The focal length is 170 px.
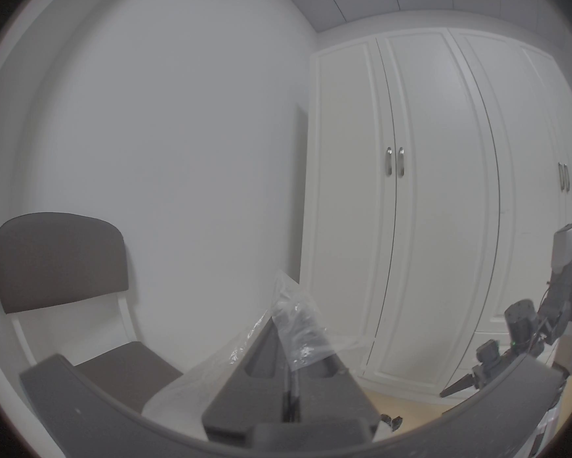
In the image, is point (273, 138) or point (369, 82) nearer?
point (369, 82)

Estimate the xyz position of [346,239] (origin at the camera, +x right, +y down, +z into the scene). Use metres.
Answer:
(0.246, 0.044, 0.674)

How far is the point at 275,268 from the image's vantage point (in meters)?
0.984

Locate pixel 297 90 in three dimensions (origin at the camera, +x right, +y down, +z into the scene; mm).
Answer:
(79, -992, 1003)

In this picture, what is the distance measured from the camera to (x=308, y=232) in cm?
78.0

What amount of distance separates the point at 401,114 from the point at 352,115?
20.9cm

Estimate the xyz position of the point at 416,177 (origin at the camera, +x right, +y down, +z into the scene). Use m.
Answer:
(0.471, -0.183, 0.500)

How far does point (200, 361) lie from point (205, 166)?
0.844m

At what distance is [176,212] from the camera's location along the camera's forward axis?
521 millimetres

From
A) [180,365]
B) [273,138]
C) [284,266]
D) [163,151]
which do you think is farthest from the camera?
[284,266]

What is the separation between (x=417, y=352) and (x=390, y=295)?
29.0 cm

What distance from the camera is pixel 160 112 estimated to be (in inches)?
16.32

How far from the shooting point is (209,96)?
0.540m

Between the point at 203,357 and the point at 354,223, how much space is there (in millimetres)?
890

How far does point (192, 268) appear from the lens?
1.921 feet

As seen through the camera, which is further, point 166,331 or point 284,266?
point 284,266

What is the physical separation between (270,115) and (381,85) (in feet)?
1.912

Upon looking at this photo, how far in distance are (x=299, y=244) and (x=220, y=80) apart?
1038 millimetres

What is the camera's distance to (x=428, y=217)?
1.588ft

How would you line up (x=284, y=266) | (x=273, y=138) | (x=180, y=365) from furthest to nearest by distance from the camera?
(x=284, y=266)
(x=273, y=138)
(x=180, y=365)

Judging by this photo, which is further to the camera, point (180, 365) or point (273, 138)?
point (273, 138)

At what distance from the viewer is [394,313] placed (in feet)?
1.811

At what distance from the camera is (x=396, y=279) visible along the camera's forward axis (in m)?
0.553
